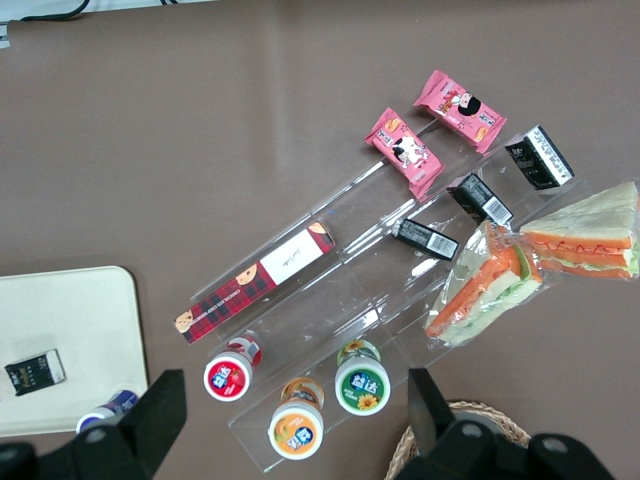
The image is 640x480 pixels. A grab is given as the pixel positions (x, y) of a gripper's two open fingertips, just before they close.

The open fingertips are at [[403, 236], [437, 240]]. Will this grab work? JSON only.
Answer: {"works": false, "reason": "too_narrow"}

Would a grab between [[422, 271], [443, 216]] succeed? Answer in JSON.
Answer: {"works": true}

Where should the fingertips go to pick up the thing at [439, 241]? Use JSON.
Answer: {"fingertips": [[412, 256], [429, 220]]}

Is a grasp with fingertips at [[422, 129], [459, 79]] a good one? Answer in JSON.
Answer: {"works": true}

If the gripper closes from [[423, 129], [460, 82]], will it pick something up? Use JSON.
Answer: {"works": true}

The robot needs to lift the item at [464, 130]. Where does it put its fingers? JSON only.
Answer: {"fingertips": [[435, 137], [467, 87]]}

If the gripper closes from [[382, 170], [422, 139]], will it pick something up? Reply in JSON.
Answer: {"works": true}

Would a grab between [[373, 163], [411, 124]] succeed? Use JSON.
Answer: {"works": true}

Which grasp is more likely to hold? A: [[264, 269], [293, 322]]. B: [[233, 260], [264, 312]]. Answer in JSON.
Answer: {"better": "B", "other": "finger_hits_object"}

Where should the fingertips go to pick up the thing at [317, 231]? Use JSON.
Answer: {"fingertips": [[244, 261], [269, 298]]}

